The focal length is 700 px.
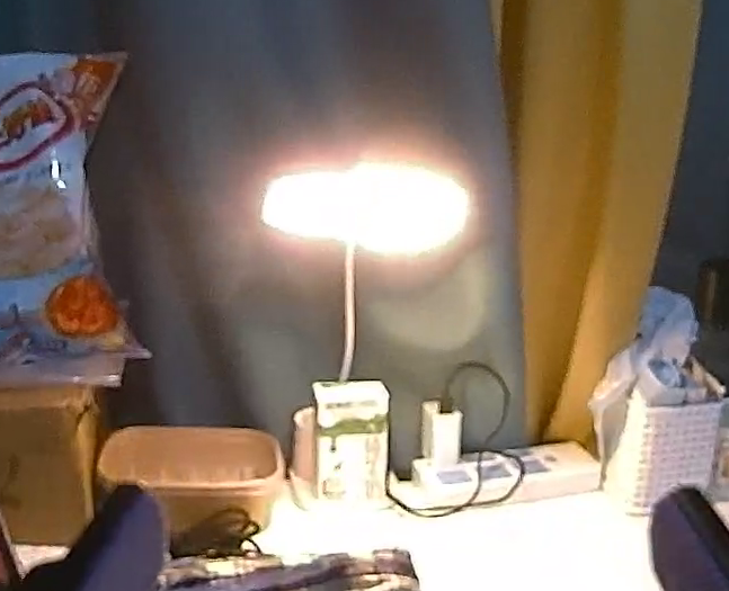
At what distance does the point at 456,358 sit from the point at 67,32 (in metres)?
0.501

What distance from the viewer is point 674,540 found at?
0.098 metres

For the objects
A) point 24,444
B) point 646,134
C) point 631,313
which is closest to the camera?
point 24,444

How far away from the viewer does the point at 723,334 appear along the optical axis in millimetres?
1054

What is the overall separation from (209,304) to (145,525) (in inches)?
21.92

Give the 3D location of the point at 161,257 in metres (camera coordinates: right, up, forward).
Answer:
(-0.196, 0.038, 0.649)

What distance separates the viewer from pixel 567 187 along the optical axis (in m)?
0.619

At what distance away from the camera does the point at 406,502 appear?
641 mm

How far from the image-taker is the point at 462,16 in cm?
51.8

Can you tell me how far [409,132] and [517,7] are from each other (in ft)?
0.543

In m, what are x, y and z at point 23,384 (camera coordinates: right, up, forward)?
(-0.285, -0.072, 0.522)

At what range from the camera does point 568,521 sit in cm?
60.9

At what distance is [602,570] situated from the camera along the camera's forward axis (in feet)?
1.729

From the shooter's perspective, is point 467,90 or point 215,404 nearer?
point 467,90

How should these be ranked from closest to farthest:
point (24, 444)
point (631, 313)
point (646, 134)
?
point (24, 444)
point (646, 134)
point (631, 313)

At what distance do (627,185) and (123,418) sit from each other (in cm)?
56.1

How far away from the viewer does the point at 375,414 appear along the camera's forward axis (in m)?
0.615

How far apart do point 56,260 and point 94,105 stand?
165 mm

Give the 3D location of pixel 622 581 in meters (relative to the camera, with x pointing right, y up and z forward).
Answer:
(0.212, -0.237, 0.510)

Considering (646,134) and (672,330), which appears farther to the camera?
(672,330)

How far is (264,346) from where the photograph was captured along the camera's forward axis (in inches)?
25.85

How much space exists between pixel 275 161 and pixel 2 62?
0.960 ft
